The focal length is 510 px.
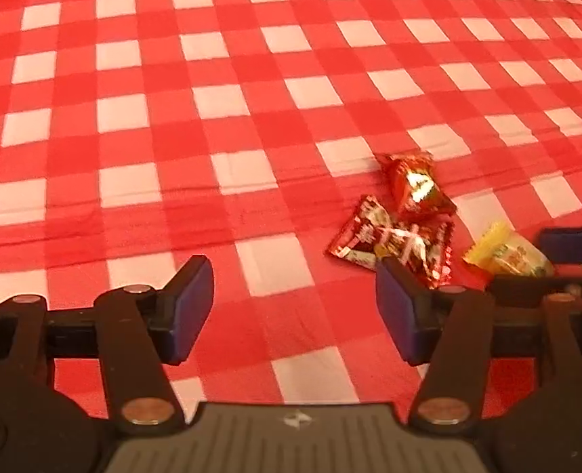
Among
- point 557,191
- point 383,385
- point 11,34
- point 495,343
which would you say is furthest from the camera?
point 11,34

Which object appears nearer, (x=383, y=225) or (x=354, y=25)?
(x=383, y=225)

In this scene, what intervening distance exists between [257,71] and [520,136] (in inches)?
6.51

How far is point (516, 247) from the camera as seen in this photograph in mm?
222

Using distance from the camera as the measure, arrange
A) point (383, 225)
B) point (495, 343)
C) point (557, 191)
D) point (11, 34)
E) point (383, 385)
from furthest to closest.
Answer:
point (11, 34), point (557, 191), point (383, 225), point (383, 385), point (495, 343)

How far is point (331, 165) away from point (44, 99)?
16.5 cm

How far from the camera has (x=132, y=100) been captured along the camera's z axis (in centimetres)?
26.1

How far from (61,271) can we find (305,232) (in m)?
0.107

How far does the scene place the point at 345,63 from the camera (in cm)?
30.4

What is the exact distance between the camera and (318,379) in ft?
0.618

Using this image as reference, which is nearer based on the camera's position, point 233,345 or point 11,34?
point 233,345

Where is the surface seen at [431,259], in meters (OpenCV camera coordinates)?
(0.059, 0.011, 0.208)

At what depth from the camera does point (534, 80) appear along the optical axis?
32.2cm

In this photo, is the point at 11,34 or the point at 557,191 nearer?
the point at 557,191

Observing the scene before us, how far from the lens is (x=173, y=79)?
0.900 feet

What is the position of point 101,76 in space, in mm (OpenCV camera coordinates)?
(-111, -90, 270)

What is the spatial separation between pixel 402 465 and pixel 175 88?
9.99 inches

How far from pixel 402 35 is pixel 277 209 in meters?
0.184

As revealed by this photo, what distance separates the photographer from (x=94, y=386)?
0.572ft

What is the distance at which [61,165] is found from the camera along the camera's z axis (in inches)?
9.00

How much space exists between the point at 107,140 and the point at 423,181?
15.7 cm

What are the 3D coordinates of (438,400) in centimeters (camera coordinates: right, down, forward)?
(2.1, 2.4, 6.7)

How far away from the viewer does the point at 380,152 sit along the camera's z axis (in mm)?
259
